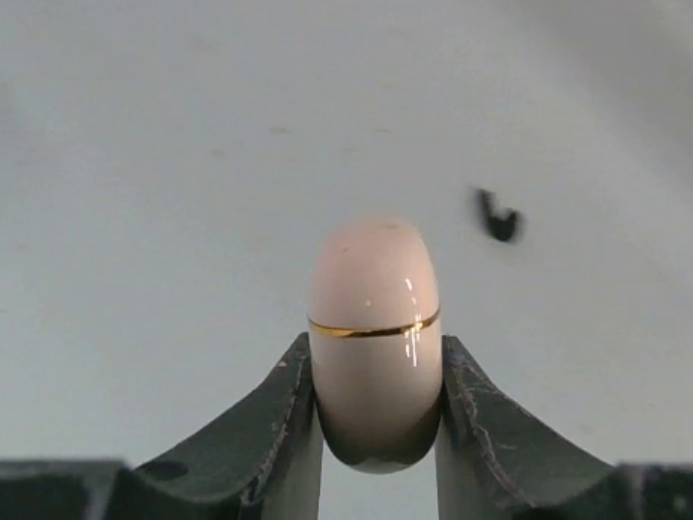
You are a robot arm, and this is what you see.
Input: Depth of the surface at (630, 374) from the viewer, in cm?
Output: 34.3
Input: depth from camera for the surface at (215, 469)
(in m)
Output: 0.076
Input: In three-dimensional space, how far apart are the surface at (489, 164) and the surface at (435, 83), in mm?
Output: 55
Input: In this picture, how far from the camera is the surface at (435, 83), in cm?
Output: 36.0
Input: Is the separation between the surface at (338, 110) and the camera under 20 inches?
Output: Yep.
